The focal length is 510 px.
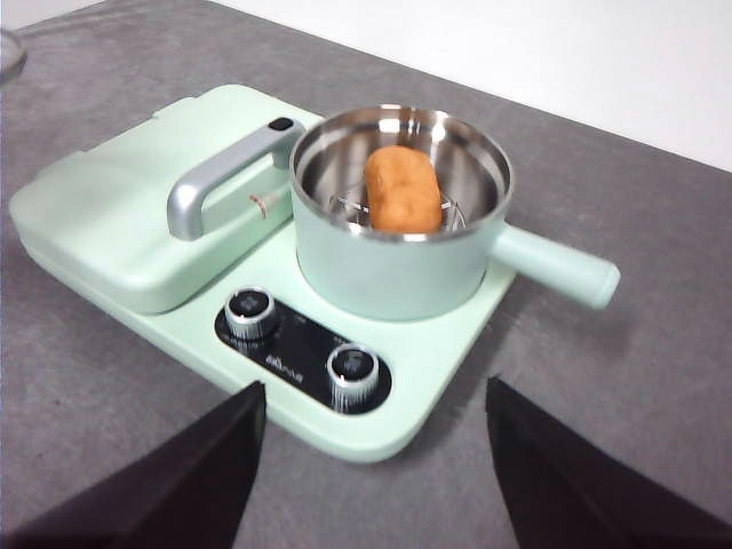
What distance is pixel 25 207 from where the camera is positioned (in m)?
0.381

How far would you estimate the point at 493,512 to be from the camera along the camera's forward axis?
337 mm

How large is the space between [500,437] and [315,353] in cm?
24.7

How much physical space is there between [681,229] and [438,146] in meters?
0.316

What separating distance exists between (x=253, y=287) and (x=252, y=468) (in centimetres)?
25.5

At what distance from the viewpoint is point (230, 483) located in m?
0.099

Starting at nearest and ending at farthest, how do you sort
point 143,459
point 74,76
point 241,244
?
point 143,459 < point 241,244 < point 74,76

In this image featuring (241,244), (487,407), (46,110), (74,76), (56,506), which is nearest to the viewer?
(487,407)

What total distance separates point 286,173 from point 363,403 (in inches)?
8.02

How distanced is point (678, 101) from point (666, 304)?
0.965 feet

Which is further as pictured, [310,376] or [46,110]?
[46,110]

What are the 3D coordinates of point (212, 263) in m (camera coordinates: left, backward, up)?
(0.118, -0.372, 0.007)

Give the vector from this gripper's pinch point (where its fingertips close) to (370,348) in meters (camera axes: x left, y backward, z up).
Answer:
(0.005, -0.231, -0.022)

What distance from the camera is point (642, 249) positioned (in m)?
0.525

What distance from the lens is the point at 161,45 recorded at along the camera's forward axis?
76.7 centimetres

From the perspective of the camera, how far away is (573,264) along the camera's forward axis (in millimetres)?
334

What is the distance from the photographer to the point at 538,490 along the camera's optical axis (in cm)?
9.1

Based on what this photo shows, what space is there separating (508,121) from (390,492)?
20.19 inches

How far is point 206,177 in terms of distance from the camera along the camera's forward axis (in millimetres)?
357

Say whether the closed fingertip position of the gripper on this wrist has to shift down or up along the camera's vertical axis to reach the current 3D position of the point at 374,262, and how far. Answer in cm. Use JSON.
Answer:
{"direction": "up", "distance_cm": 3.6}

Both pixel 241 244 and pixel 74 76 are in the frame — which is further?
pixel 74 76

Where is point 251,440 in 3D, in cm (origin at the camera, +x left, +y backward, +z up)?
(2.6, -10.9, -3.5)

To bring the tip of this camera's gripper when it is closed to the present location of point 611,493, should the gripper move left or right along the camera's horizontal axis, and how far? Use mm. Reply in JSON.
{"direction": "right", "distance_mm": 33}

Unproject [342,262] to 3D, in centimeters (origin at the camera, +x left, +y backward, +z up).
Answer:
(2.2, -34.0, 0.7)

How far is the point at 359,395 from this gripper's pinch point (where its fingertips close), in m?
0.201

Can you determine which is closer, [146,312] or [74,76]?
[146,312]

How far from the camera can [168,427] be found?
1.188 ft
